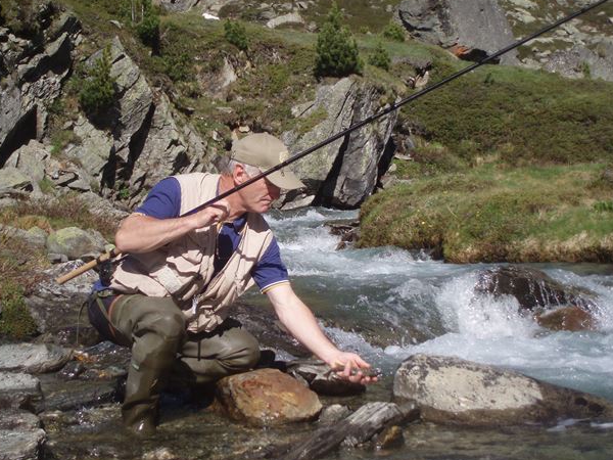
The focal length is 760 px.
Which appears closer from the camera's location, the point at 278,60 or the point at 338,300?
the point at 338,300

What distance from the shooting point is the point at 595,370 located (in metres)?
8.26

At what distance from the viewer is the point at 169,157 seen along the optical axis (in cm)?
2779

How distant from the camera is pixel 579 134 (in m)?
39.7

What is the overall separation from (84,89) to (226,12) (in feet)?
119

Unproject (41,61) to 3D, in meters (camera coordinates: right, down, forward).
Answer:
(-8.57, -5.43, 24.51)

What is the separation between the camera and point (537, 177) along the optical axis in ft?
78.9

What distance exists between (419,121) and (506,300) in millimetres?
30473

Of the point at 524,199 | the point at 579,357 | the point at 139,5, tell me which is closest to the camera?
the point at 579,357

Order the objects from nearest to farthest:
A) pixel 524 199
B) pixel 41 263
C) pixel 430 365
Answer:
1. pixel 430 365
2. pixel 41 263
3. pixel 524 199

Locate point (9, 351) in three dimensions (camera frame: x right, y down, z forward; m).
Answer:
(-2.91, 1.19, 7.45)

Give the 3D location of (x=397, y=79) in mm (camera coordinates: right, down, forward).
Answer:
(4842, -7980, 40108)

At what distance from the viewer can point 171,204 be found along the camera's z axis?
17.5ft

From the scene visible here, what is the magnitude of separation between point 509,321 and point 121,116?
61.8ft

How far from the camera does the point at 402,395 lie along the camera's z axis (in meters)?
6.65

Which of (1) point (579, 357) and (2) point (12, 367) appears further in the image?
(1) point (579, 357)

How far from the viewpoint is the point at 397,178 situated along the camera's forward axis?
119ft

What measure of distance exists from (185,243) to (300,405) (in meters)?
1.70

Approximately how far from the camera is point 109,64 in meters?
26.6

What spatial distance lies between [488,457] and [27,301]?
6471 millimetres

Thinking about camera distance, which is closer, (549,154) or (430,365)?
(430,365)

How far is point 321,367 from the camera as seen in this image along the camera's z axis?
704cm

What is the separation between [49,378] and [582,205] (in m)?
14.7
